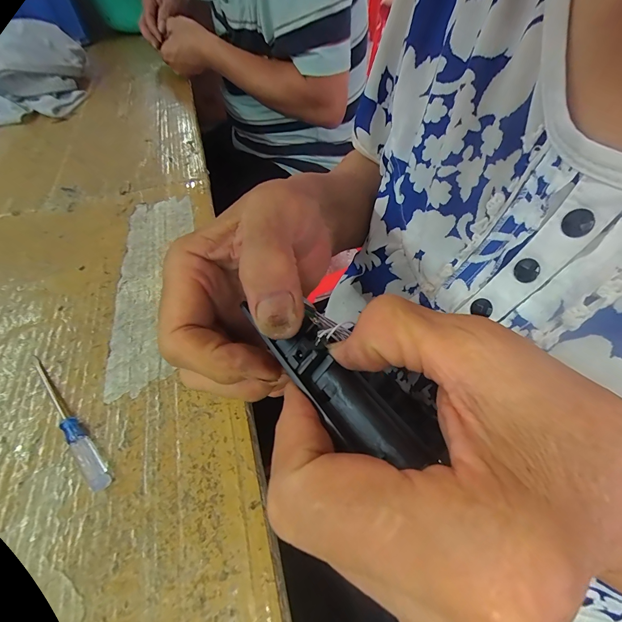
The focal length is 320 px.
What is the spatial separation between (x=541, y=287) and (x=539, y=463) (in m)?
0.102

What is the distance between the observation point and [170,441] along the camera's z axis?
199mm

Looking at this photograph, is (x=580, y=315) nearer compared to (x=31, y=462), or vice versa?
(x=580, y=315)

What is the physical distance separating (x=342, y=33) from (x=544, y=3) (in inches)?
19.40

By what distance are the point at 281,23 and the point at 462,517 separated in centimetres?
66.4

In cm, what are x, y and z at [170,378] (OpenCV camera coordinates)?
(-9.9, 4.8, 22.5)

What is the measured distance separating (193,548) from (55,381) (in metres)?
0.156

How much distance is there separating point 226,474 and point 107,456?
76 mm

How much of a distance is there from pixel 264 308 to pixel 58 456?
181 mm

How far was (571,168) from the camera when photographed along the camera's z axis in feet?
0.431

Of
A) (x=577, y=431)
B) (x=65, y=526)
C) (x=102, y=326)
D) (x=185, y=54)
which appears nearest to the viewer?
(x=577, y=431)

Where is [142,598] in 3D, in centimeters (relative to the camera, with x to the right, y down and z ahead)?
(-8.1, 13.8, 15.3)

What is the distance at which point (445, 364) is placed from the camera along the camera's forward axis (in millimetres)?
94

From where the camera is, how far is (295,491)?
0.253ft

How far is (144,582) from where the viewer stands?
15.7 cm

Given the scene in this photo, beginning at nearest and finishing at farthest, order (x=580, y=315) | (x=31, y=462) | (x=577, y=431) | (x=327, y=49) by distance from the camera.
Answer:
(x=577, y=431)
(x=580, y=315)
(x=31, y=462)
(x=327, y=49)

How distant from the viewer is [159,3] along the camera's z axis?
607 mm

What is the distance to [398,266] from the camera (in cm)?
22.0

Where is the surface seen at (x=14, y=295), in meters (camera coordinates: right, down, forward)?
(-0.264, -0.014, 0.284)

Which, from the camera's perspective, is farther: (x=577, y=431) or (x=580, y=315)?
(x=580, y=315)

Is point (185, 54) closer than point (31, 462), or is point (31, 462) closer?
point (31, 462)

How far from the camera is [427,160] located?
0.199 metres

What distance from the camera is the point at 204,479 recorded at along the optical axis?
0.184 m
